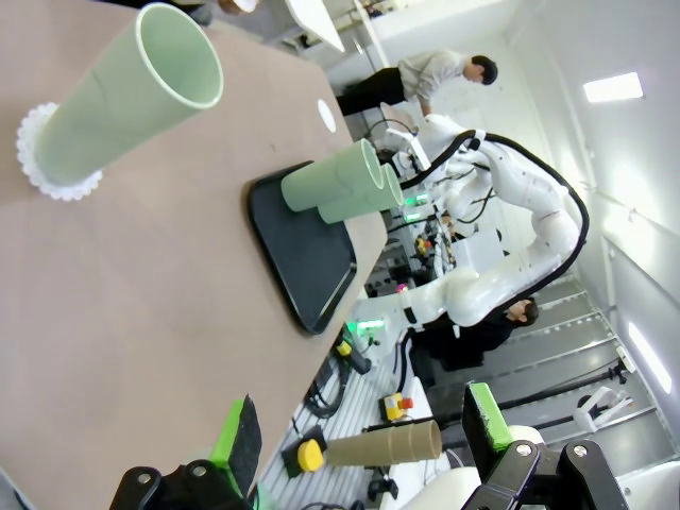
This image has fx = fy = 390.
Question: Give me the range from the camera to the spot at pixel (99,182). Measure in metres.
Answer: 0.31 m.

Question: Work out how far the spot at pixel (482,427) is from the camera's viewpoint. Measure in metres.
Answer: 0.10 m.

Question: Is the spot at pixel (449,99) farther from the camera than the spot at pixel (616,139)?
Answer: Yes.

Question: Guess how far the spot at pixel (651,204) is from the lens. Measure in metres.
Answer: 2.49 m.

